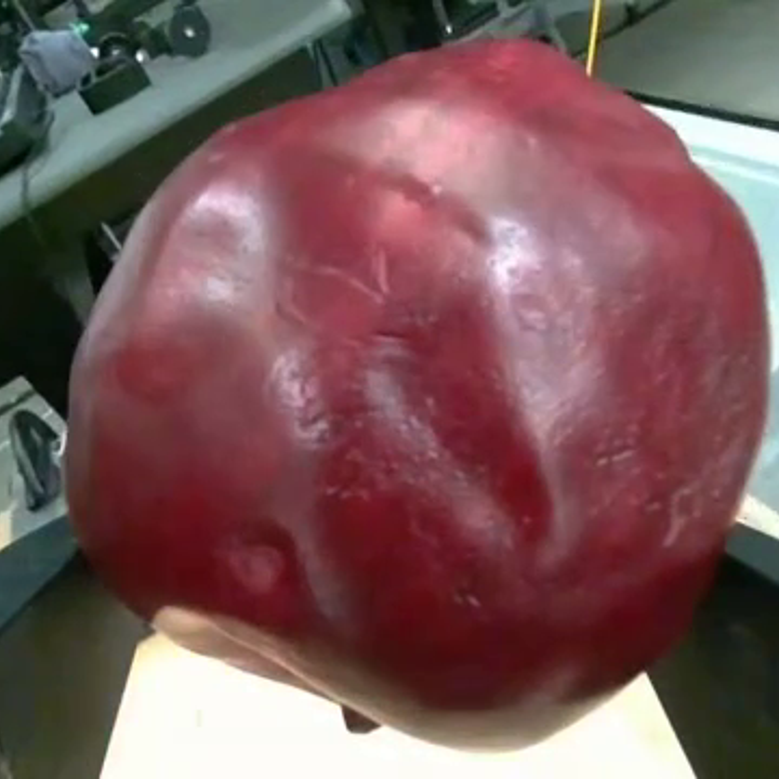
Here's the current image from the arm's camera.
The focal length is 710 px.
(1) Looking at this frame, how far are the fingertips from the dark red apple?
Solution: About 4.9 cm
